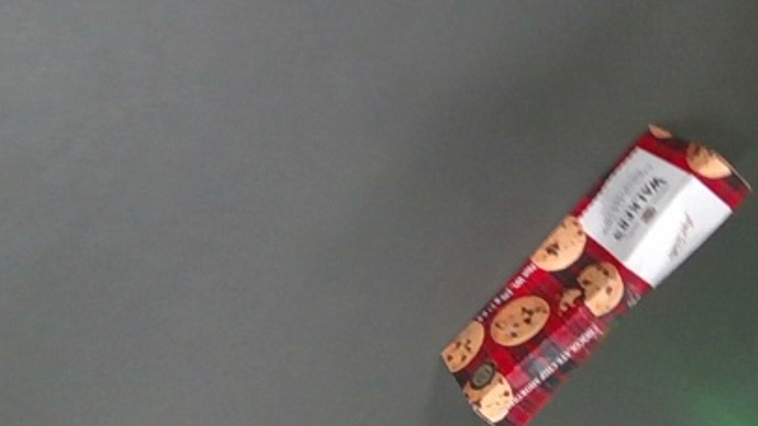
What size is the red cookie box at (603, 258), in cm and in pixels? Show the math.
Real size ≈ 23.2 cm
Endpoints: (468, 398), (709, 150)
Size in pixels = √((709 − 468)² + (398 − 150)²) = 346 px
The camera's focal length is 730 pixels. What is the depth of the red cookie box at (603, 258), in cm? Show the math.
Distance = focal length × real size / size in pixels = 730 × 23.2 / 346 = 48.9 cm
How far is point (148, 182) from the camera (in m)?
0.514
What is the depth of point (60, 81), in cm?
49.0
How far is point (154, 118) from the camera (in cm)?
50.3
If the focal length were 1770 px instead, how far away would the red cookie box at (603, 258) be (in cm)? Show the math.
Distance = focal length × real size / size in pixels = 1770 × 23.2 / 346 = 118.7 cm
